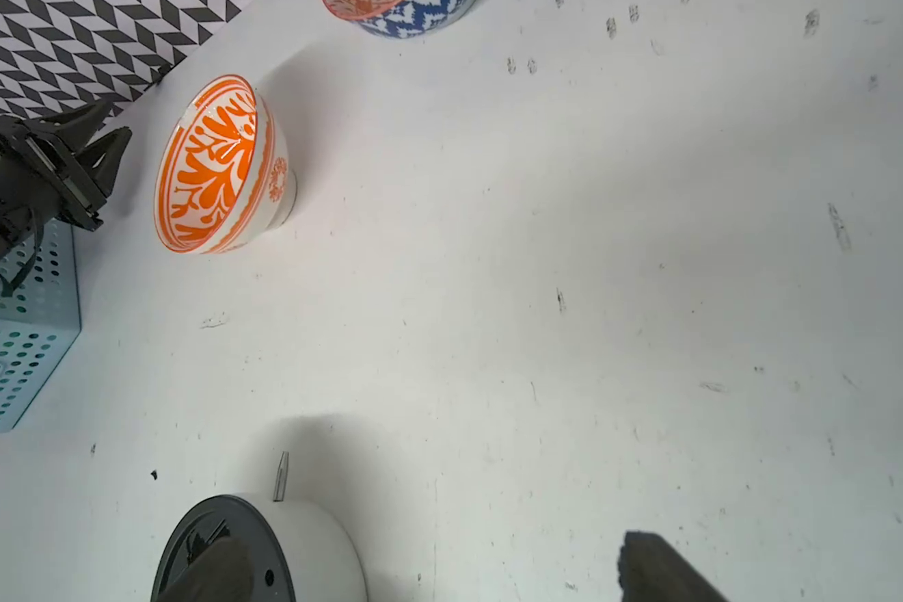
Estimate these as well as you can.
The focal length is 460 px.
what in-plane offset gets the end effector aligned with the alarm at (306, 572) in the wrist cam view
4.8 cm left and 10.2 cm down in the gripper's own frame.
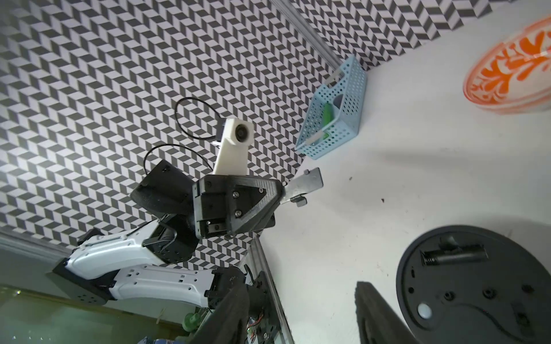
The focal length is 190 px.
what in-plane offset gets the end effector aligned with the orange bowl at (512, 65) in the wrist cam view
26.7 cm right and 10.1 cm up in the gripper's own frame.
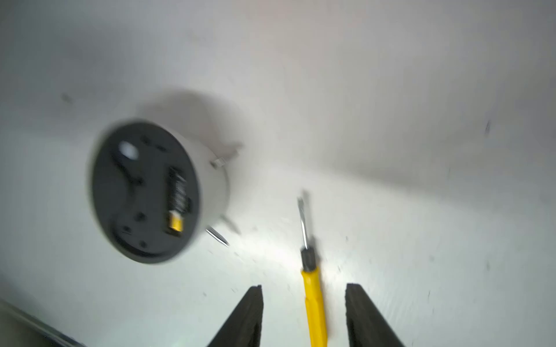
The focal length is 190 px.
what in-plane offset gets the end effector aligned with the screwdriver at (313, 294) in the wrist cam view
1.5 cm right and 8.5 cm down in the gripper's own frame.
